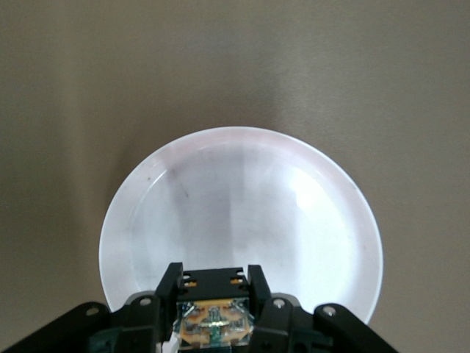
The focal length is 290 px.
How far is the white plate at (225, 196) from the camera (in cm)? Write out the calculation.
Actual size ≈ 17.3 cm
Opposite edges: (107, 215), (377, 227)
Size in the image = √((377 - 107)² + (227 - 215)²) = 270 px
Depth = focal length · actual size / size in the image = 290 · 17.3 / 270 = 18.6 cm
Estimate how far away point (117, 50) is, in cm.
18.5
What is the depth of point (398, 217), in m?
0.19
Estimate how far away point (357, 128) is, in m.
0.19
